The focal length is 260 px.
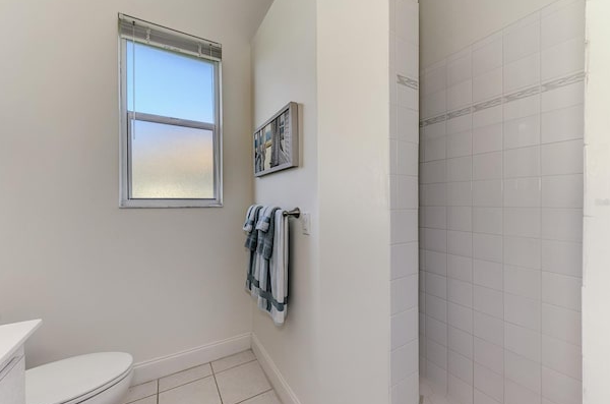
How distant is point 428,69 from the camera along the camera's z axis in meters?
1.59

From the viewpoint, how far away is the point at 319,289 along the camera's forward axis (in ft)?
3.92

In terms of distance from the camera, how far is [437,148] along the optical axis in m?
1.55

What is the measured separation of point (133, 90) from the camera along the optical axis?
5.72 ft

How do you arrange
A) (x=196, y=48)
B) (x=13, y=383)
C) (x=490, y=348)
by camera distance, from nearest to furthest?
(x=13, y=383)
(x=490, y=348)
(x=196, y=48)

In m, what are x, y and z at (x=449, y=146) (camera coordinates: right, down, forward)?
(0.82, -0.32, 1.48)

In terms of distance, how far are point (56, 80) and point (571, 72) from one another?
101 inches

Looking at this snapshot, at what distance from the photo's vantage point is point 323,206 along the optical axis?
3.91ft

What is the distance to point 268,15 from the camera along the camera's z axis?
1.75m

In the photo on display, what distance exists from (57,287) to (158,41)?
167 cm

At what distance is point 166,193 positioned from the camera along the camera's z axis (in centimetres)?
185

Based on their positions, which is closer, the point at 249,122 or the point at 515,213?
the point at 515,213

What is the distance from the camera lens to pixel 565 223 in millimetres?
1054

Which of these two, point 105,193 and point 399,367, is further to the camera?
point 105,193

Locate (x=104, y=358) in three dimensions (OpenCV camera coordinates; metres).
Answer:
(-1.01, 0.79, 1.33)

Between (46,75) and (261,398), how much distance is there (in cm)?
226

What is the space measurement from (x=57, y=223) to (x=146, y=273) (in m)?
0.57

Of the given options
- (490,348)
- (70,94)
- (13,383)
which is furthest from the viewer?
(70,94)

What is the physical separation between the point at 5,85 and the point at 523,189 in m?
2.68

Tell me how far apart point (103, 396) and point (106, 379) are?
64 mm

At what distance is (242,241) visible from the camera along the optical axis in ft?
6.77

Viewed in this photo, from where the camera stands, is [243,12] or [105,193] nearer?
[105,193]

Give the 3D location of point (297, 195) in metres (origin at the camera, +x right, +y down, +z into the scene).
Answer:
(-0.04, -0.03, 1.39)
